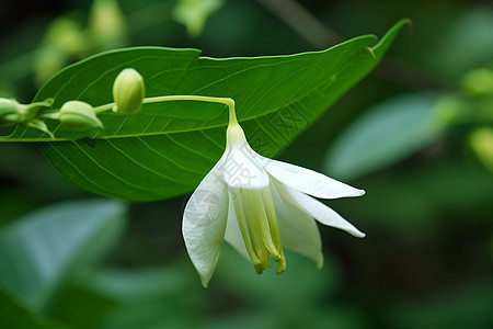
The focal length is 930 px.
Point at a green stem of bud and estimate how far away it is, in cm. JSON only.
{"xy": [178, 99], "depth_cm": 17.8}
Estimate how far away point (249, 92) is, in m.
0.186
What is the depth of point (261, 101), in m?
0.189
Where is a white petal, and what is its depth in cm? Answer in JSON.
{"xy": [206, 222], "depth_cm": 17.0}
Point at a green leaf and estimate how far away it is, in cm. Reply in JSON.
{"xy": [193, 125], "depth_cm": 19.0}
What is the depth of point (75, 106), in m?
0.168
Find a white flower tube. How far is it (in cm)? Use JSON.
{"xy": [260, 210], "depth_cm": 17.7}
